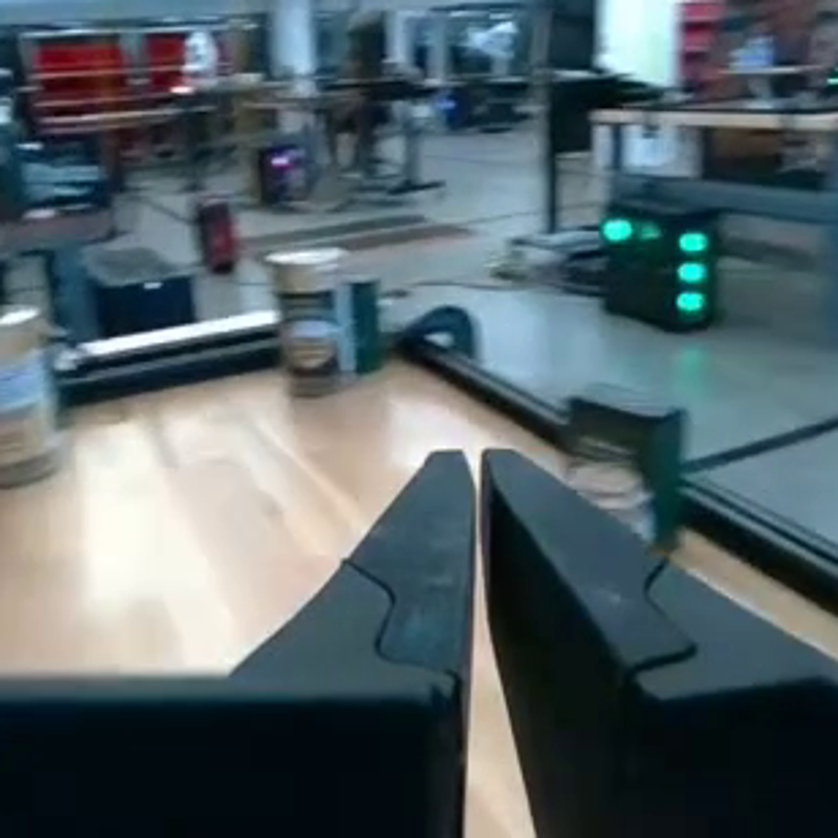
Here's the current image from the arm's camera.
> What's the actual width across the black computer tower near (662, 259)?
45 cm
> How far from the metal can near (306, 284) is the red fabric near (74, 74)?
481 cm
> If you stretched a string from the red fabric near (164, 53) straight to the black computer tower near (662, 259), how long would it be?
315 cm
